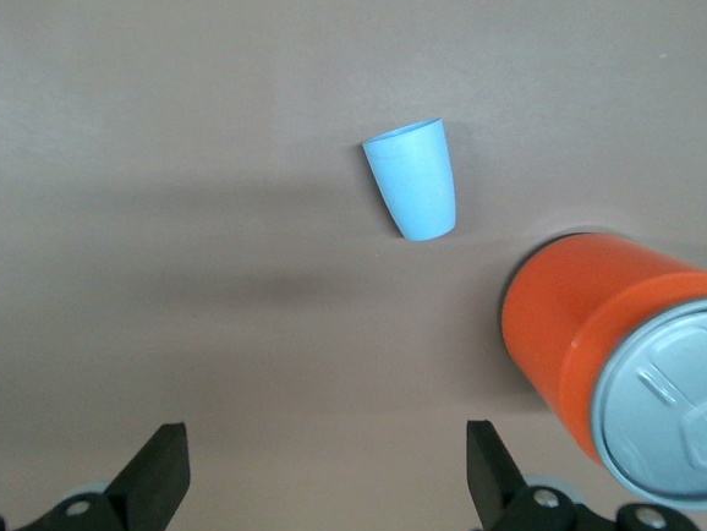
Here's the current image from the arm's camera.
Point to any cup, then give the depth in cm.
<412, 182>, 43.2 centimeters

